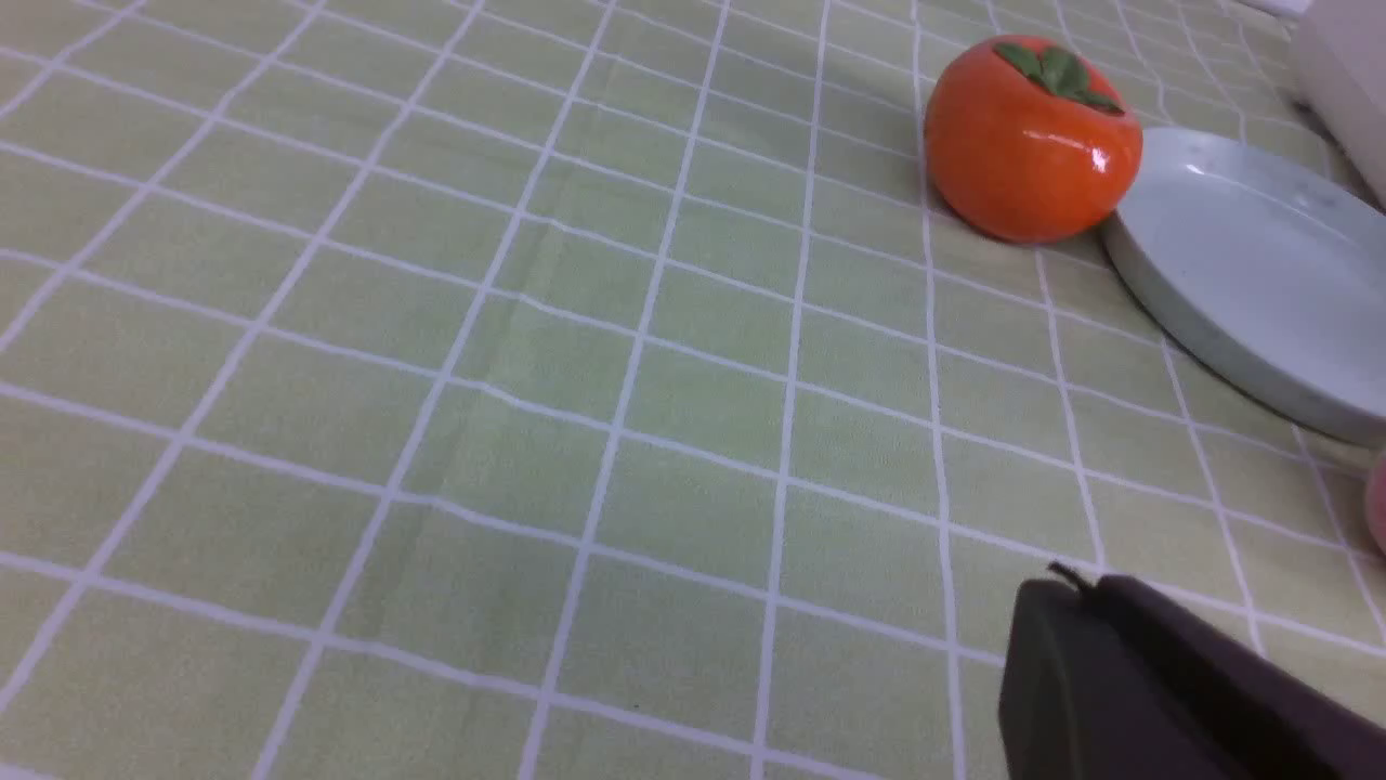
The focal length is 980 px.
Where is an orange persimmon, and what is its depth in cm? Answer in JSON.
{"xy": [1031, 135], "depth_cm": 33.8}
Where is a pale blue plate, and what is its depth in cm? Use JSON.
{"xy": [1257, 270], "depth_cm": 41.3}
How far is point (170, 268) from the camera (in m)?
0.25
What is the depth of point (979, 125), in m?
0.35
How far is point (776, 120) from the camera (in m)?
0.39
